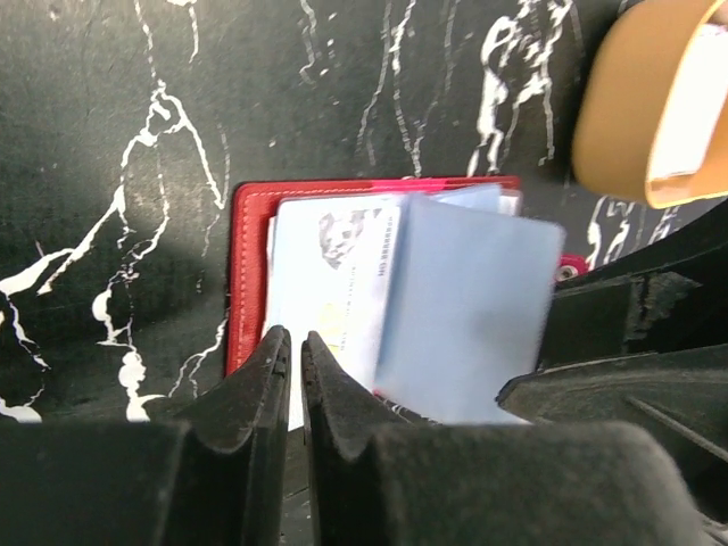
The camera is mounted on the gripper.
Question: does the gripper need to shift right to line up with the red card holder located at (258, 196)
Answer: Nope.

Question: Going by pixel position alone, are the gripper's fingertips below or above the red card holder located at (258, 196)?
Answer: Below.

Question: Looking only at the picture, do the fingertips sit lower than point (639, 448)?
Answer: Nope.

